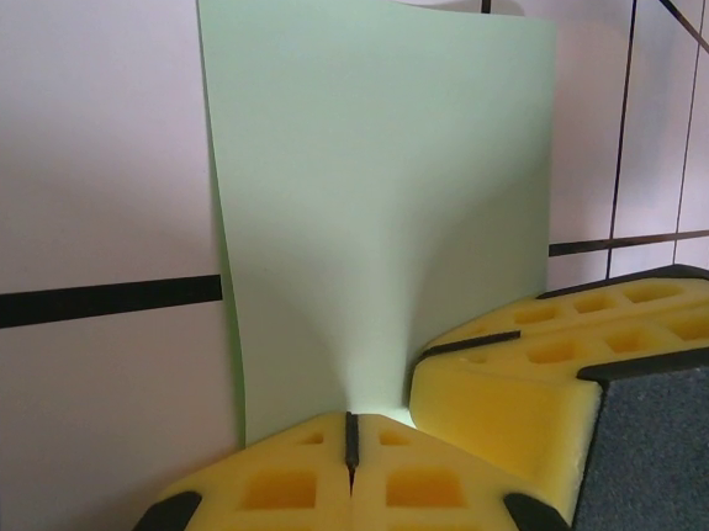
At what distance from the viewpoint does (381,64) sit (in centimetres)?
9.3

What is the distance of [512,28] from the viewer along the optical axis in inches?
4.82

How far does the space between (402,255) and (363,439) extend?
0.131 ft

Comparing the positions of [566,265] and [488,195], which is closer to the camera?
[488,195]

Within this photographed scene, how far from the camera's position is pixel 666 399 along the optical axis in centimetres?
7.6

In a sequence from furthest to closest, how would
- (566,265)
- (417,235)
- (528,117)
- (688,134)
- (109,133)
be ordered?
(688,134), (566,265), (528,117), (417,235), (109,133)

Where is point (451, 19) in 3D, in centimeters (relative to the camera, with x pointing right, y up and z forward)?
(2.1, 5.4, 10.6)

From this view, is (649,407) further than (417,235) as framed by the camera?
No

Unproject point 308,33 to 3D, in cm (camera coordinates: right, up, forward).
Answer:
(-0.8, 3.9, 8.0)

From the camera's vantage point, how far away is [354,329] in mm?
97

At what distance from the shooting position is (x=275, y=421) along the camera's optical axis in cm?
8.5

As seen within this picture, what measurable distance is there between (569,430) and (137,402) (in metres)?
0.067

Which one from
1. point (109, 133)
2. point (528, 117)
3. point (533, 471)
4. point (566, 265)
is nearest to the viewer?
point (109, 133)

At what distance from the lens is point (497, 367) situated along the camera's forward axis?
9.3 cm

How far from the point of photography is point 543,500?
0.206 ft

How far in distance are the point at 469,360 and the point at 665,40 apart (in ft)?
0.635

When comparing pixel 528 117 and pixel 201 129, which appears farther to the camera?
pixel 528 117

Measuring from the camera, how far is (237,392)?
0.079 m

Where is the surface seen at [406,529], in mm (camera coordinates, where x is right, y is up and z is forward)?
(6, -31, 58)

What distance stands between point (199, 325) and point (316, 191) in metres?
0.030

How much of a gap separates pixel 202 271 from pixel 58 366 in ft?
0.073

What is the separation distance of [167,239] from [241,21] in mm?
34

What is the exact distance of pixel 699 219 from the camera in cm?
29.8
